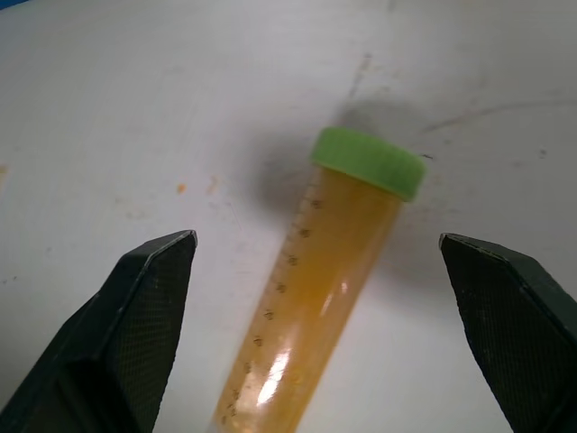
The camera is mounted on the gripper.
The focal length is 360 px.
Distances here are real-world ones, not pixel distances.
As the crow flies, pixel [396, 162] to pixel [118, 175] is 4.6 inches.
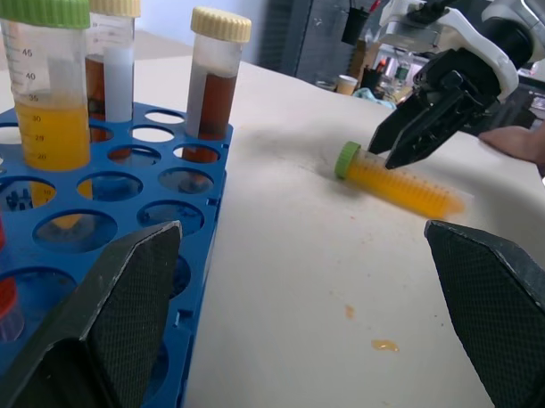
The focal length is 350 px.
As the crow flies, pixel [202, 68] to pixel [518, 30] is 9.4 inches.
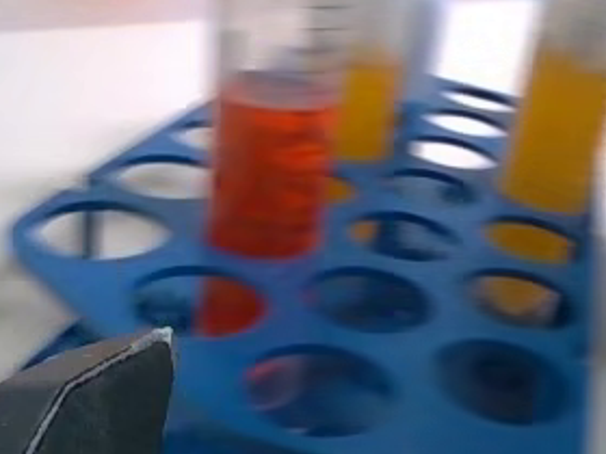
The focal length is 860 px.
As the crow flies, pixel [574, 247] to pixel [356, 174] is 2.6 inches.
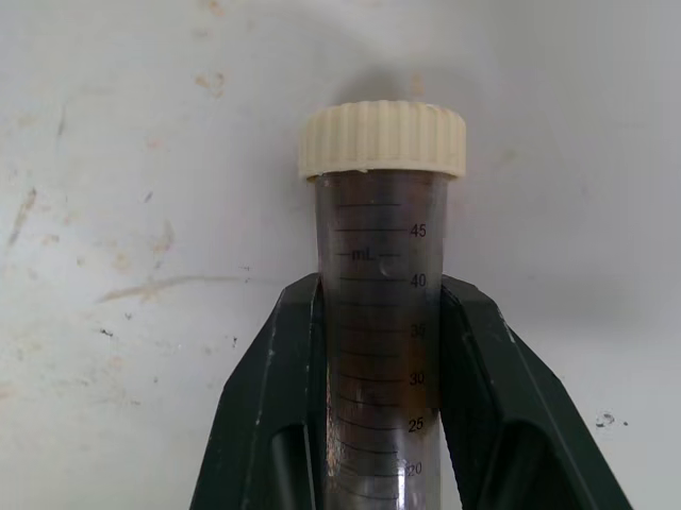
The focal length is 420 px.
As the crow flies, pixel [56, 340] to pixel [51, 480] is 1.6 inches.
